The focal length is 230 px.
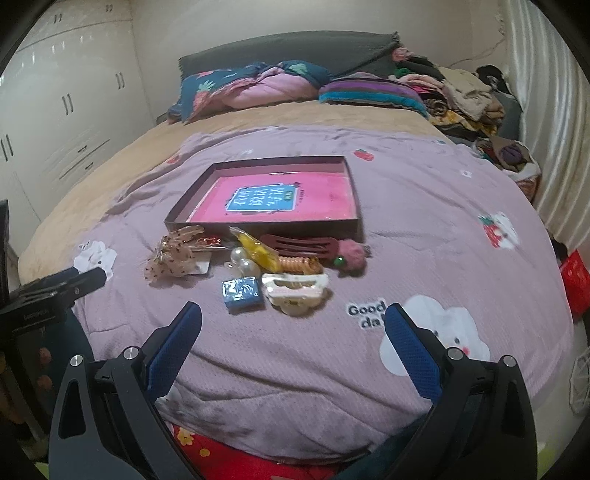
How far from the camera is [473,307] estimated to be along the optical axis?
8.34 inches

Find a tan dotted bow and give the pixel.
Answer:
(173, 258)

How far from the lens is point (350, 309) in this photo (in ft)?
0.80

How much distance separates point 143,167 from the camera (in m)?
0.71

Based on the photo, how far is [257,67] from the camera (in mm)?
1173

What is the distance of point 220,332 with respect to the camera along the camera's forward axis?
0.23 m

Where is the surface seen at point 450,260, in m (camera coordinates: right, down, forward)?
(0.224, 0.025, 0.265)

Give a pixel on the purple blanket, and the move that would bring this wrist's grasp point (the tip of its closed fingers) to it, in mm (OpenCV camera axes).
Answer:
(423,191), offset (255, -136, 255)

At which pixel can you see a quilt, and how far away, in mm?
(258, 88), 1151 mm

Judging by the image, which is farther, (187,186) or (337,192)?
(187,186)

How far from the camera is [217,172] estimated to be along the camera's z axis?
1.634 ft

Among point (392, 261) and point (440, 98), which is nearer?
point (392, 261)

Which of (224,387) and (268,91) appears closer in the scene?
(224,387)

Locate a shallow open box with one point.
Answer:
[177, 220]

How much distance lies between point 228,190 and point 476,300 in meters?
0.48

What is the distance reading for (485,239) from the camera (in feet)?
0.93

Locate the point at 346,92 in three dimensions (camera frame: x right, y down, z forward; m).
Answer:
(0.292, -0.830, 1.030)

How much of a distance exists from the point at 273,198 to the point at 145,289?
0.879 feet

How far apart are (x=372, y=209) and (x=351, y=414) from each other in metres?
0.30

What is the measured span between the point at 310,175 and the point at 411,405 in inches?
17.36

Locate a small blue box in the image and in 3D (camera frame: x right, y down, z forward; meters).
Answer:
(241, 292), at (-0.059, 0.057, 0.250)

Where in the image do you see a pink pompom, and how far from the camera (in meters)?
(350,255), 0.264 meters

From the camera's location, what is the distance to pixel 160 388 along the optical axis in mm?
61
